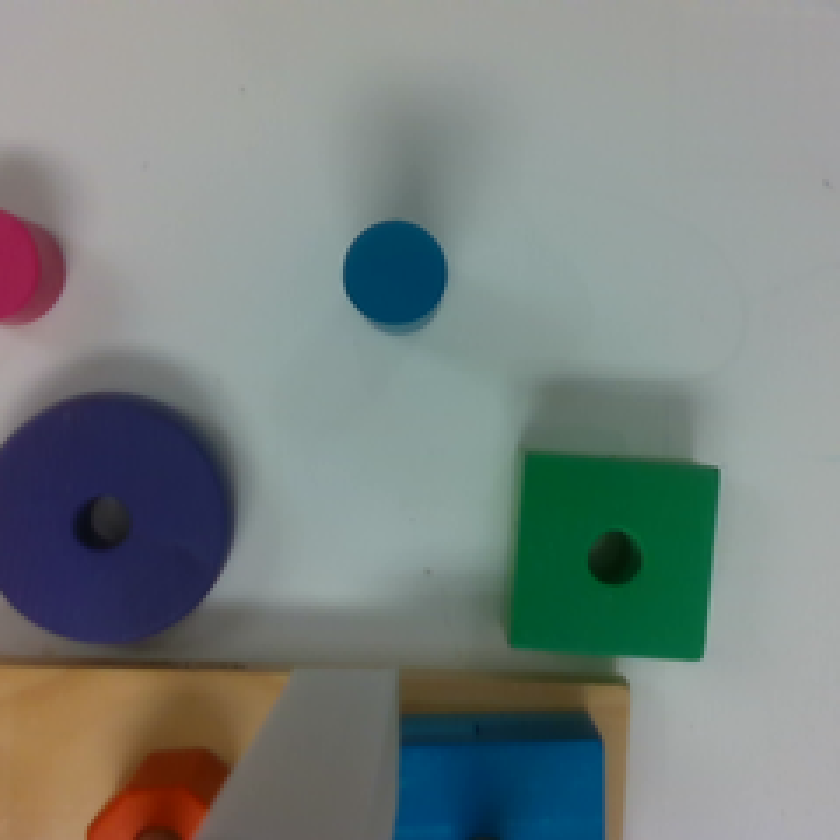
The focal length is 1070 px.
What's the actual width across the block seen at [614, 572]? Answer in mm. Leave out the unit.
58
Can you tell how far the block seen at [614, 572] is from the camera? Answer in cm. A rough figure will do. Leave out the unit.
35
